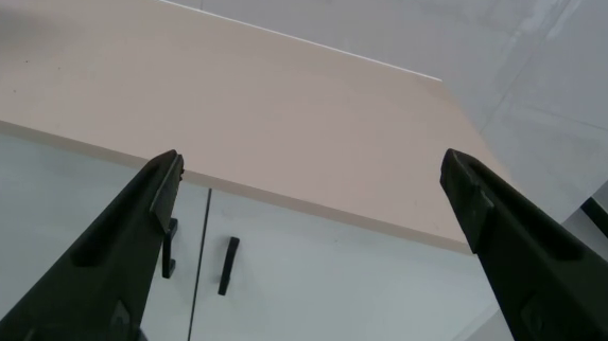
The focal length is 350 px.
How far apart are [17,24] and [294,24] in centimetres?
54.3

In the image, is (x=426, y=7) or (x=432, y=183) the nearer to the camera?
(x=432, y=183)

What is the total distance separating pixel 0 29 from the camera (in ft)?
1.431

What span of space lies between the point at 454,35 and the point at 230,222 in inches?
28.52

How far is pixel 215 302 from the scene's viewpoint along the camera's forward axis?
1.997ft

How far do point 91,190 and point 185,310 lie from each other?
0.316m

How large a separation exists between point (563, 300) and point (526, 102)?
106.6 cm

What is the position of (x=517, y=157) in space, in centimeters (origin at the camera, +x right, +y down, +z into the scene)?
(65.2, -4.1, 108.1)

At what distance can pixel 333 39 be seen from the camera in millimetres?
842

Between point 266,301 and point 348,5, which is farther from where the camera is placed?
point 348,5

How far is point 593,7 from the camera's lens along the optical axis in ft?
2.617

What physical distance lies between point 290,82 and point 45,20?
367mm

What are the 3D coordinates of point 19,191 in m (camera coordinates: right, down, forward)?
(-0.396, 0.029, 0.459)

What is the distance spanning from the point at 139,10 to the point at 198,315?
563 mm

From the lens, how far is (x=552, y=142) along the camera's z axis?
103.8cm

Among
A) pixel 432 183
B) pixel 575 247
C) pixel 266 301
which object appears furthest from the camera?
pixel 266 301

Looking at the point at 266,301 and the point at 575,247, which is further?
the point at 266,301

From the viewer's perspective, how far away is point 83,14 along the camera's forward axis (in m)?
0.520

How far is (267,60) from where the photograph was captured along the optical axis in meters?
0.550

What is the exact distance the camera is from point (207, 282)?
56.6 centimetres

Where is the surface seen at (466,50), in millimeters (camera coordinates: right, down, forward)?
(402, -300, 870)

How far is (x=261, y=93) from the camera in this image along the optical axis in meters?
0.475

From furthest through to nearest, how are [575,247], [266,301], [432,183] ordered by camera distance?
[266,301] → [432,183] → [575,247]
